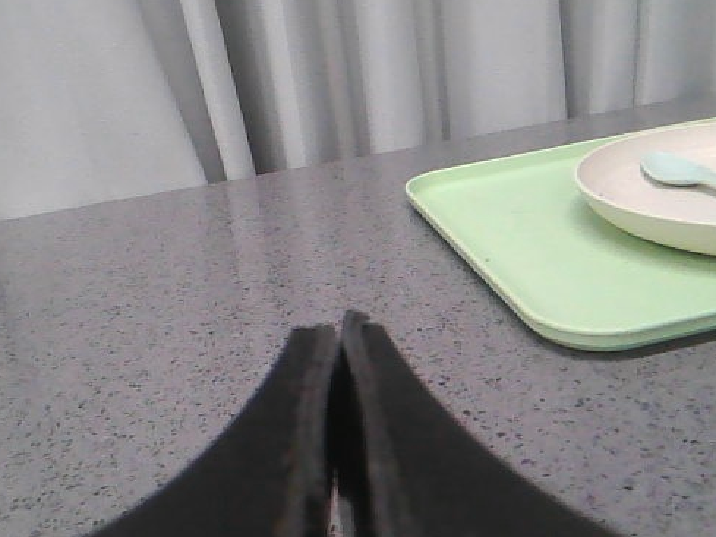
What distance separates the point at x=428, y=398 from the tray seen at x=527, y=240?
Approximately 13.5 inches.
Which is further off, the point at x=158, y=10 or the tray seen at x=527, y=240?
The point at x=158, y=10.
What distance separates the point at x=492, y=103 from the point at x=705, y=167?
Approximately 9.4 inches.
What depth would a depth sensor at the camera report for the point at x=681, y=32?
Approximately 26.9 inches.
What's the depth of the point at x=705, y=167 in this frame?
Approximately 18.9 inches.
Is the point at x=649, y=199 or is the point at x=492, y=103 the farther one from the camera?
The point at x=492, y=103.
How far is the point at x=428, y=398 from me, looking through this camera?
Approximately 3.7 inches.
